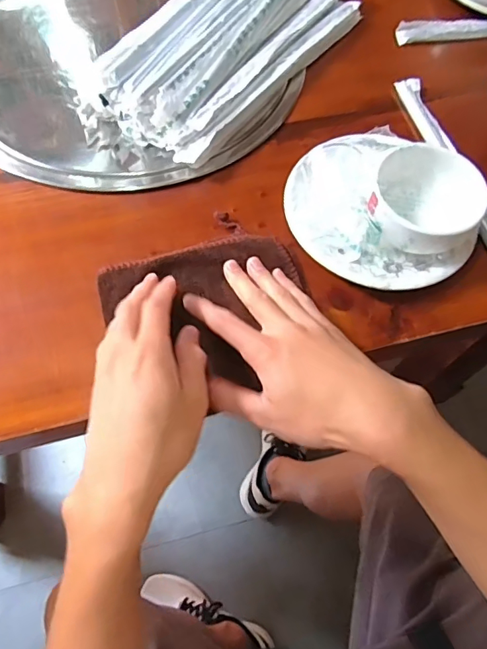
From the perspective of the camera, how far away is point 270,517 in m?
0.97

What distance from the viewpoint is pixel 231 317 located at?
34.3 cm

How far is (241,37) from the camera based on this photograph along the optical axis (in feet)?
1.57

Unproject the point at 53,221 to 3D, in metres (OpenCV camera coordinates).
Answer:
(-0.167, -0.090, 0.415)

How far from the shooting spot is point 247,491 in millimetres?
958

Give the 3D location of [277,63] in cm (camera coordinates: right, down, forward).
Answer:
(3.4, -26.2, 48.6)

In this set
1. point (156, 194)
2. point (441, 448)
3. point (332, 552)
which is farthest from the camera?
point (332, 552)

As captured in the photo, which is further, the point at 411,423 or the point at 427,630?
the point at 427,630

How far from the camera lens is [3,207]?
0.42 m

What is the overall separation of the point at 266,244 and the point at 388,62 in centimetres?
30.3

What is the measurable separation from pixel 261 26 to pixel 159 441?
1.431 feet

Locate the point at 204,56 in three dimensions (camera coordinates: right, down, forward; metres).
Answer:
(-0.038, -0.253, 0.455)

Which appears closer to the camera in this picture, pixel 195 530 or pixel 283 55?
pixel 283 55

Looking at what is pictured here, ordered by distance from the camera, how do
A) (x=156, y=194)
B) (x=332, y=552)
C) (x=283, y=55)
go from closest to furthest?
(x=156, y=194) → (x=283, y=55) → (x=332, y=552)

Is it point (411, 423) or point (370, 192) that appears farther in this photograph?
point (370, 192)

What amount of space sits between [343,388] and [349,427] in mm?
24

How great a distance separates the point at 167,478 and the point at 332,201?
257 mm

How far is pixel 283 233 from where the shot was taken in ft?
1.40

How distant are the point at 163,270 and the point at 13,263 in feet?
0.42

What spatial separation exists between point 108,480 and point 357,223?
27.4 centimetres

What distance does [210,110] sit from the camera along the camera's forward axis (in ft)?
1.46

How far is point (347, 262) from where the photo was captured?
16.04 inches

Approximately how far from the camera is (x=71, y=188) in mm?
437
